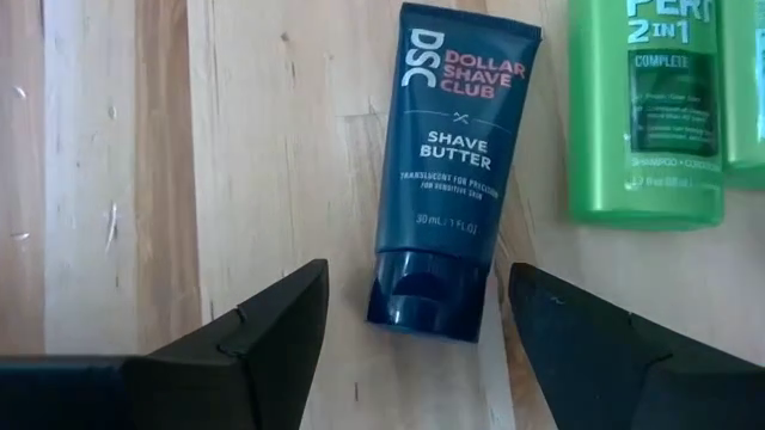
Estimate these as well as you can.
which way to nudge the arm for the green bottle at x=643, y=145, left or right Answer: The answer is right.
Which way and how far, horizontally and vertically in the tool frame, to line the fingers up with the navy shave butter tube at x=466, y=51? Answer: The gripper should go 1.4cm to the right and 6.3cm up.
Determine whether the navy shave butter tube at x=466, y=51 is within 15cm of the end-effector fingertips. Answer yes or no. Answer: Yes
